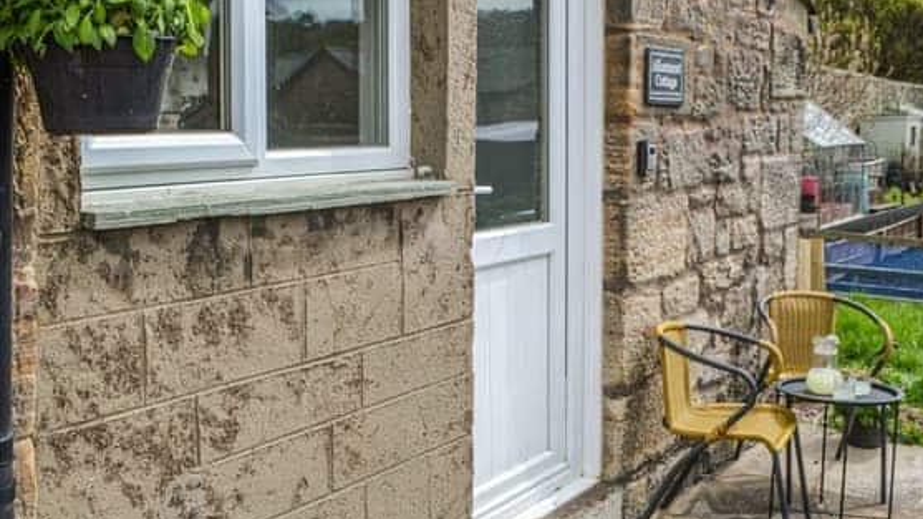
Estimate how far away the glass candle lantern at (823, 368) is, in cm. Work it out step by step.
Edge pixels: (823, 335), (823, 396)
Actual size ≈ 25.8 cm
Size in the image = 396 - 335 = 61 px
Focal length ≈ 1020 px
Distance from the camera = focal length * actual size / size in the image = 1020 * 25.8 / 61 = 431.4 cm
